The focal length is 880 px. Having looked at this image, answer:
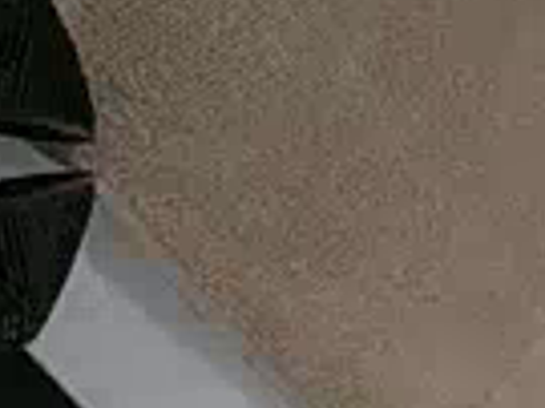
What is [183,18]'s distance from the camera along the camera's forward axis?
234 mm

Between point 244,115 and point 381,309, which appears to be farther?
point 381,309

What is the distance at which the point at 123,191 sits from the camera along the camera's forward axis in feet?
0.792

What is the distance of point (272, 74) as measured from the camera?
9.74 inches

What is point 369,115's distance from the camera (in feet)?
0.858

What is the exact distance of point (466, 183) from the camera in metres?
0.283

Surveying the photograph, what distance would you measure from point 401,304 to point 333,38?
92 millimetres

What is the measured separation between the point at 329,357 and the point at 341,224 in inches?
1.74

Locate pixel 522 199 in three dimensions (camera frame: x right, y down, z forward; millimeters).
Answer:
(87, -1, 294)

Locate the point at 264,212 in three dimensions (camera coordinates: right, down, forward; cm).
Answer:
(-0.2, 0.2, 25.7)

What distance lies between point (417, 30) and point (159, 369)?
0.126m

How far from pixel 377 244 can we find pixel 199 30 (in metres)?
0.088

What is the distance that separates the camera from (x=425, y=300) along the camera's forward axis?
0.952 feet

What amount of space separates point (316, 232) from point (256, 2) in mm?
71

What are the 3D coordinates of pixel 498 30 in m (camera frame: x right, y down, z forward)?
(0.072, -0.055, 0.270)

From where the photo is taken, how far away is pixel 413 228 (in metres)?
0.279

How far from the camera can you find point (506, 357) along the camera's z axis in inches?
12.35

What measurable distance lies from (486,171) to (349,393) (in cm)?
8.6

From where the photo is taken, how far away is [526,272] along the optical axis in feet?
1.003
